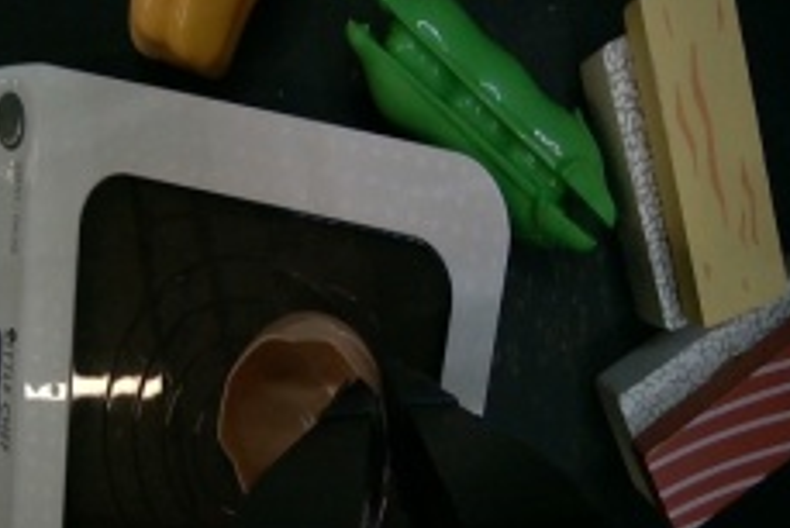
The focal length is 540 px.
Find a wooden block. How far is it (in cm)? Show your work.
Position in the image: (684, 32)
Edge pixels: (653, 152), (758, 133)
Size in pixels = sqrt((758 - 653)^2 + (152 - 133)^2) = 107 px
True size ≈ 3.0 cm
Depth = focal length * true size / size in pixels = 540 * 3.0 / 107 = 15.1 cm
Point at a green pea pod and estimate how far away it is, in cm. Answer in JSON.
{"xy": [436, 74], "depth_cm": 16.7}
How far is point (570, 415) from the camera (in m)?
0.196
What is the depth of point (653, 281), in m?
0.172
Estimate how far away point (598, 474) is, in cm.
19.6
